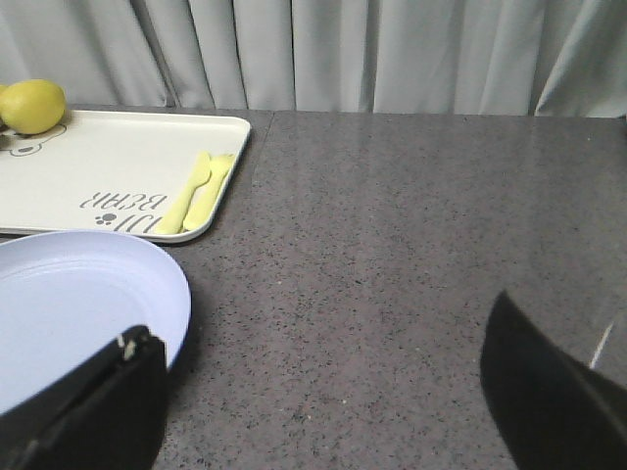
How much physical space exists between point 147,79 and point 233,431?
1.809 feet

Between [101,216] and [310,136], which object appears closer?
[101,216]

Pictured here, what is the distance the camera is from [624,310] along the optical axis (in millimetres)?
386

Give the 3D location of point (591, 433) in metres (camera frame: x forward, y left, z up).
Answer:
(0.073, -0.042, -0.031)

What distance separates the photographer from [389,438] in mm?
301

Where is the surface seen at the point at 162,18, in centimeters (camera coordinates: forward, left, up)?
(63.6, 19.4, 26.9)

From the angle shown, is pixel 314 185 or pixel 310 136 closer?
pixel 314 185

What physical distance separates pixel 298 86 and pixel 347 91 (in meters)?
0.070

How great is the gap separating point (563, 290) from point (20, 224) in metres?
0.506

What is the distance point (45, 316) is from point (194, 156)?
269 millimetres

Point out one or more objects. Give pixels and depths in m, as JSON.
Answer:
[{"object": "plate", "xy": [79, 313], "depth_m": 0.385}]

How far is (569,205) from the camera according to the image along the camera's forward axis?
507 mm

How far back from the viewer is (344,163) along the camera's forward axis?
583 millimetres

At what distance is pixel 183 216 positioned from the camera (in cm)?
48.2

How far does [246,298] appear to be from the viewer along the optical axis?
1.312 feet

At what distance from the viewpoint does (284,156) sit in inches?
23.53

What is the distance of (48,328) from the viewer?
374mm

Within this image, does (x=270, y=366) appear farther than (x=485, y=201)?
No
